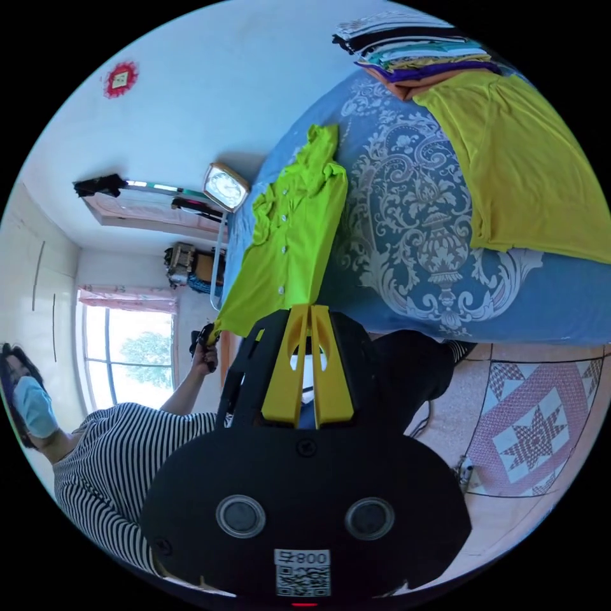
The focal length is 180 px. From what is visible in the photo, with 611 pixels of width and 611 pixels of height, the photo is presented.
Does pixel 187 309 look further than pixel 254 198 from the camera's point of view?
Yes

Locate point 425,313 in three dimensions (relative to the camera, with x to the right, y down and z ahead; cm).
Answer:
(27.4, 0.6, 36.2)

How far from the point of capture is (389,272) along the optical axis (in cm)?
42.9

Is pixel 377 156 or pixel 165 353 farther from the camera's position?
pixel 165 353

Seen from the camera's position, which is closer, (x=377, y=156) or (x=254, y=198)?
(x=377, y=156)

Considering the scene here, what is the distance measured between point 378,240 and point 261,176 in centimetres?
163.0

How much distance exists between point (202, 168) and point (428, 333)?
257.0 cm

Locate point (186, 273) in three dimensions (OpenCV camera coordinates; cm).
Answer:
(-284.3, -87.2, 361.4)

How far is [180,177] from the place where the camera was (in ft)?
5.09

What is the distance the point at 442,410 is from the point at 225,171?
2.91 metres

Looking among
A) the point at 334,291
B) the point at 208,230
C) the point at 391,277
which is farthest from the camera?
the point at 208,230

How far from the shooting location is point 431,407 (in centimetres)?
97.3

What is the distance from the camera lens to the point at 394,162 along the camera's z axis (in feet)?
1.34

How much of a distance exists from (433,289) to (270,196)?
1.24m

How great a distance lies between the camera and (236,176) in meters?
1.54

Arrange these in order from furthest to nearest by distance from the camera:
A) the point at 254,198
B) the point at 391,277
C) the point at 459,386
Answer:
the point at 254,198 → the point at 459,386 → the point at 391,277

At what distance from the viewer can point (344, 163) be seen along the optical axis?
1.940 feet

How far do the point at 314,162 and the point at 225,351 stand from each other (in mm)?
5478

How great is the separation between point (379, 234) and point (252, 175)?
6.591ft

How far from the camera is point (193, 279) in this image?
384.5cm

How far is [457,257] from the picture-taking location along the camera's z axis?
11.47 inches

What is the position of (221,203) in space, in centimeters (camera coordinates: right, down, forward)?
(-114.6, -144.0, 198.6)

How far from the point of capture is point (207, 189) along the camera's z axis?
179.8 centimetres
